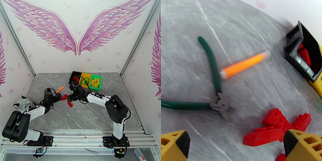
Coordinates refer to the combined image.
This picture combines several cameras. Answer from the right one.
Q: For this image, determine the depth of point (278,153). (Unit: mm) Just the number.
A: 172
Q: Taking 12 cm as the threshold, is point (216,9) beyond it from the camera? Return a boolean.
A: True
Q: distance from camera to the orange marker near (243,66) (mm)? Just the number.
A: 195
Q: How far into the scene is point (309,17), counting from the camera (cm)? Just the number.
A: 32.4
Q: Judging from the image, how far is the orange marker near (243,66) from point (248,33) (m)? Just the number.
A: 0.110
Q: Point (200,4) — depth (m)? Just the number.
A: 0.232
